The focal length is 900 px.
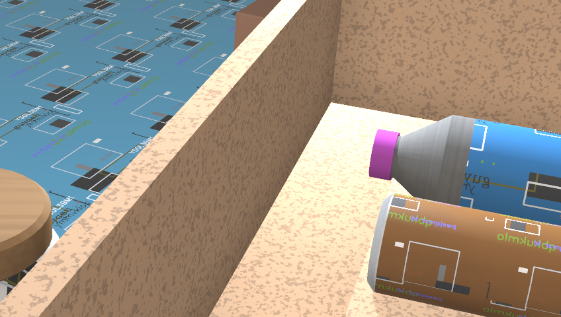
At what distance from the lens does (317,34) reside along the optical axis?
0.588 metres

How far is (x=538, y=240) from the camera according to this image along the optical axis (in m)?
0.441

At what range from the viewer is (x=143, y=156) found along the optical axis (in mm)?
351

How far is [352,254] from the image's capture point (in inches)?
20.09

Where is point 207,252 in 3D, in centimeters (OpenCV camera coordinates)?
(-3.5, 4.5, 42.7)

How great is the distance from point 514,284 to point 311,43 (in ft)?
0.708

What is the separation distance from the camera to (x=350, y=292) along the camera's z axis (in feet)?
1.569

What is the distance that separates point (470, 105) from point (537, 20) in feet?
0.261

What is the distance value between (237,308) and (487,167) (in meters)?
0.164

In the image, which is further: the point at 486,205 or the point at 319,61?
the point at 319,61

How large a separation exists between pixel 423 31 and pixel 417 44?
0.036 feet

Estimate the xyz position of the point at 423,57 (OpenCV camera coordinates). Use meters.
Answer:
(0.104, -0.073, 0.657)

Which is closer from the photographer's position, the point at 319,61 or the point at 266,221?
the point at 266,221

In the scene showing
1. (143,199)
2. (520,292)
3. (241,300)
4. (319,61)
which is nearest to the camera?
(143,199)

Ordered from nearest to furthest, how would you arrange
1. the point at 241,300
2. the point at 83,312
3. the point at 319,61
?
the point at 83,312
the point at 241,300
the point at 319,61

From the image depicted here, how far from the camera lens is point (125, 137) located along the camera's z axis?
2.607 metres

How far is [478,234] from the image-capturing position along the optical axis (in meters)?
0.444

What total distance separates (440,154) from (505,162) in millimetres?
36

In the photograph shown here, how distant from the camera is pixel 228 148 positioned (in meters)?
0.429

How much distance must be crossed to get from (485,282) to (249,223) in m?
0.135

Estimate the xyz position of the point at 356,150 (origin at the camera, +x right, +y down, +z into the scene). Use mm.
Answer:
(53, -6, 625)

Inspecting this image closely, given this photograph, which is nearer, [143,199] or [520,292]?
[143,199]

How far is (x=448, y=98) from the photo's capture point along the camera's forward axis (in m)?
0.666
